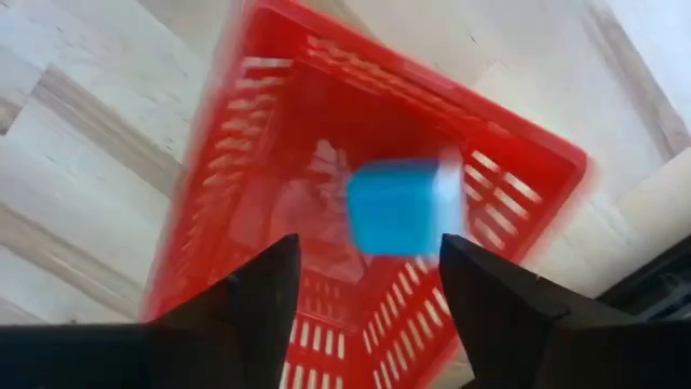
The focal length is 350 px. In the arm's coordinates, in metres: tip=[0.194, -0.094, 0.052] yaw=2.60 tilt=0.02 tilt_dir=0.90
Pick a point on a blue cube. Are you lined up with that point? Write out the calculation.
Blue cube: pixel (403, 209)
Where the gripper would land: (370, 210)
Gap right in the picture ≈ 0.013 m
Gap up in the picture ≈ 0.002 m
Picture right, in the arm's axes = (cos(yaw), sin(yaw)) = (cos(2.60), sin(2.60)) = (-0.857, 0.516)
Picture up, in the arm's axes = (-sin(yaw), cos(yaw)) = (-0.516, -0.857)
Move = gap right × picture right + gap up × picture up = 0.013 × (-0.857, 0.516) + 0.002 × (-0.516, -0.857) = (-0.012, 0.005) m
Target = tip + move = (0.194, -0.094) + (-0.012, 0.005) = (0.182, -0.089) m
Distance to move = √((-0.012)² + 0.005²) = 0.013 m
Lined up (within 0.02 m)? 0.013 < 0.02, so yes
